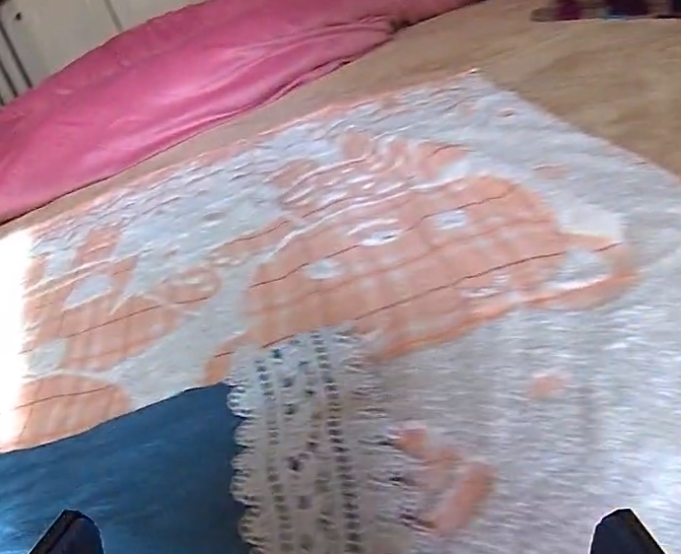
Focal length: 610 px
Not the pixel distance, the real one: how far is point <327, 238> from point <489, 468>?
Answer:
250 millimetres
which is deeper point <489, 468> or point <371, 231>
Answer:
point <371, 231>
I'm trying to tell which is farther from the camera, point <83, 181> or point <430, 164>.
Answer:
point <83, 181>
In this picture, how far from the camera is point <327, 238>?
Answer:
439 millimetres
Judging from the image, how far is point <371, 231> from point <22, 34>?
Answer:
3405 millimetres
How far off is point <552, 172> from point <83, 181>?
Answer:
738 millimetres
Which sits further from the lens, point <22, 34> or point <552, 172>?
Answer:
point <22, 34>
